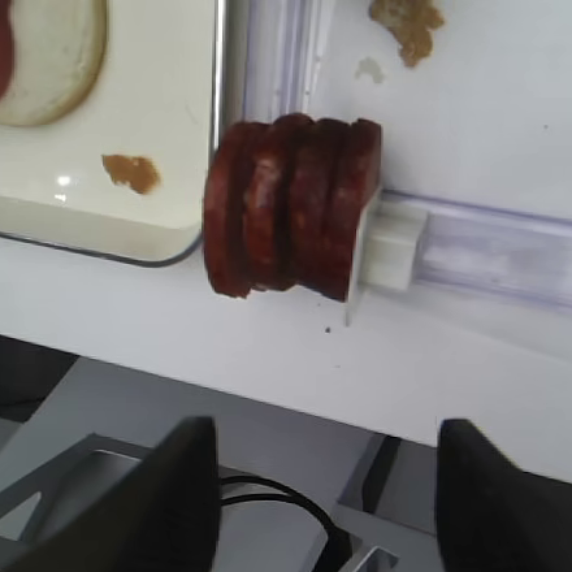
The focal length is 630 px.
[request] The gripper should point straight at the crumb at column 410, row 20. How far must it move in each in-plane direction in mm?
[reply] right 29 mm; up 81 mm
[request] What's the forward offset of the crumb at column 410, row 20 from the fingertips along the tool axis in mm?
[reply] about 142 mm
